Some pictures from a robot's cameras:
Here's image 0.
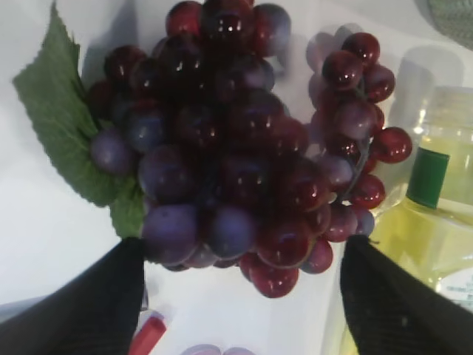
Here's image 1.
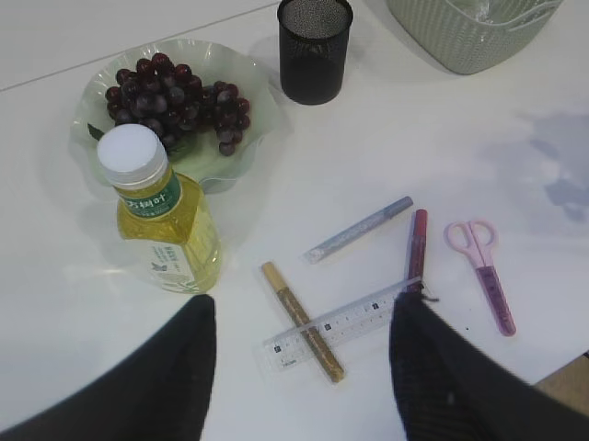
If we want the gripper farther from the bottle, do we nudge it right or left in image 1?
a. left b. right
b
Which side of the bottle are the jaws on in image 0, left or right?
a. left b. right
a
